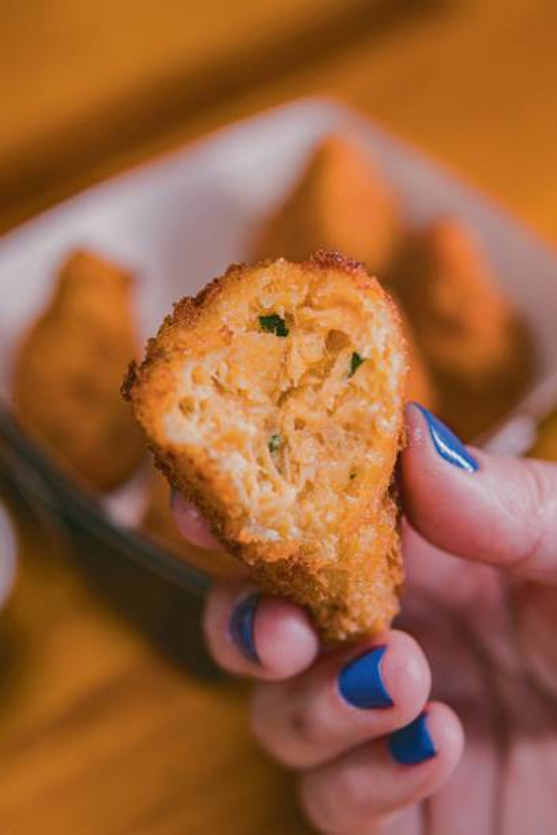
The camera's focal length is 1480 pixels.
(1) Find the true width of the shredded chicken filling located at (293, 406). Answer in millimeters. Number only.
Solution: 35
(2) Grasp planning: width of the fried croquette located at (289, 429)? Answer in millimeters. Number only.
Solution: 41
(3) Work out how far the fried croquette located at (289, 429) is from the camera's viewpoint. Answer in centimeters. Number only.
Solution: 23.8
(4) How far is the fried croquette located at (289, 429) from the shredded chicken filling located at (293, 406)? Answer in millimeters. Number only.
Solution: 4
